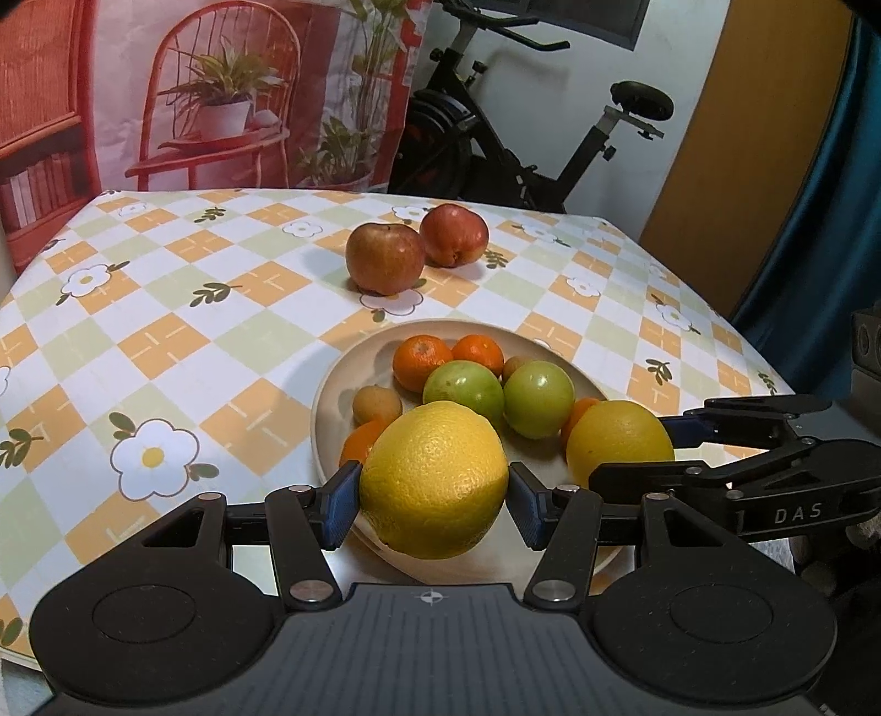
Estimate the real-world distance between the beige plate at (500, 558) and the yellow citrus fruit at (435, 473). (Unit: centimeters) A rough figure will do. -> I'd say 10 cm.
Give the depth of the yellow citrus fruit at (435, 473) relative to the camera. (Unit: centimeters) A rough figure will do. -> It's roughly 13 cm from the lens.
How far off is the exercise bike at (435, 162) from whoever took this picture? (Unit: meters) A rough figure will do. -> Depth: 1.36 m.
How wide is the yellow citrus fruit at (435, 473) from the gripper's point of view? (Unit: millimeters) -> Looks like 48 mm.
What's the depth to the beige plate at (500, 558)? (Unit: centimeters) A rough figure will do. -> The camera is 19 cm from the beige plate at (500, 558).
